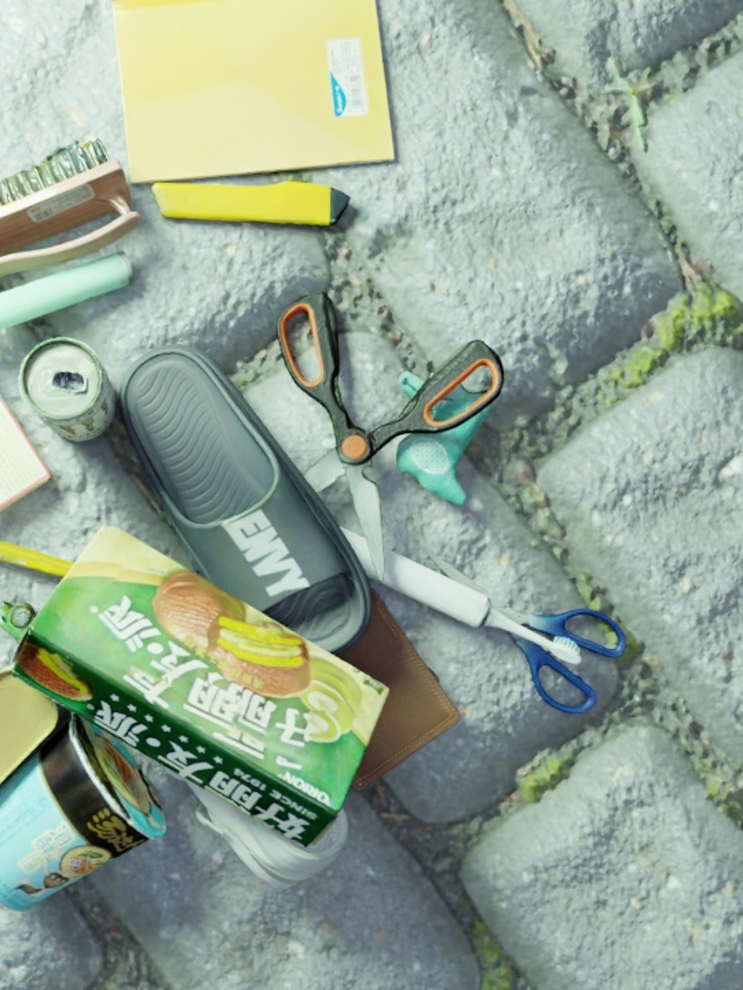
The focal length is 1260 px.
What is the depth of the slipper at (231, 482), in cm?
91.1
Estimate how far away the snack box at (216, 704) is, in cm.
86.8
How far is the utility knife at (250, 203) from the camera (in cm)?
97.3
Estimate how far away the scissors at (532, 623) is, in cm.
97.3
